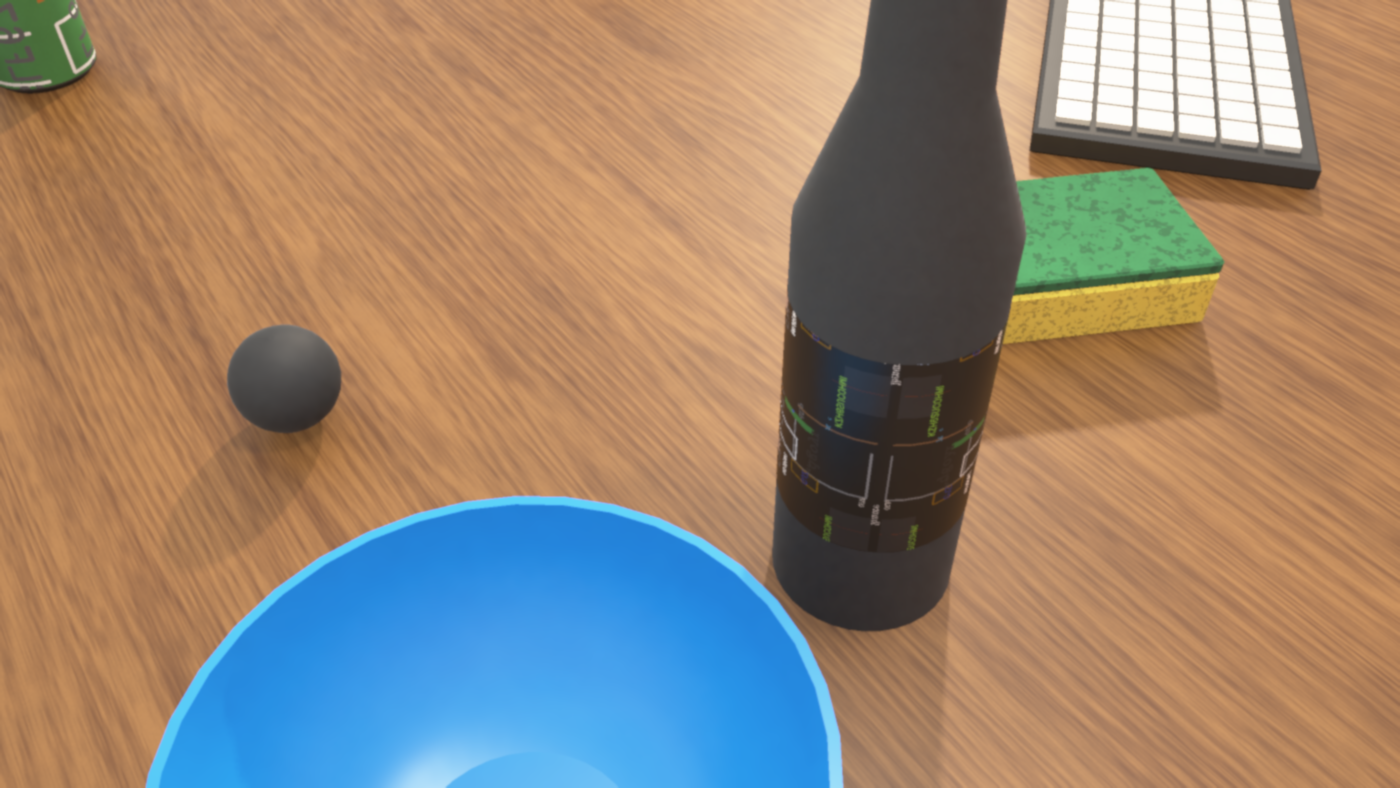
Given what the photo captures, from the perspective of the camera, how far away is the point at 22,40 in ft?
1.991

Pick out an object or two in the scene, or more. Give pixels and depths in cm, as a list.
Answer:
- sponge [1108, 257]: 47.2 cm

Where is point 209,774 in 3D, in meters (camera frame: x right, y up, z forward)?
(-0.122, -0.095, 0.300)

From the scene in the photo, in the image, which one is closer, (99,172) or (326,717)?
(326,717)

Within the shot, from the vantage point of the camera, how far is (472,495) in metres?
0.426

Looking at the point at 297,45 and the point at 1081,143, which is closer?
the point at 1081,143

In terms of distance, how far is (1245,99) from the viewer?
58.7cm

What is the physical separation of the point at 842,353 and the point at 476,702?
0.496 feet

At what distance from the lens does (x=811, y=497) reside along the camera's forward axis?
0.352 m

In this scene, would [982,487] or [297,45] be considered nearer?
[982,487]

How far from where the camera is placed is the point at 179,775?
28.9cm

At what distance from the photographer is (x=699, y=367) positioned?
1.554ft

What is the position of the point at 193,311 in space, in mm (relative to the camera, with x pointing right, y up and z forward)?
(-211, 34, 500)

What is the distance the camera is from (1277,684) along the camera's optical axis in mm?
368

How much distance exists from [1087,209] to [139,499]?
0.382m

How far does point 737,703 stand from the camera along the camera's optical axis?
0.331 m

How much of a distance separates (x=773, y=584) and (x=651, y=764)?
0.258 ft
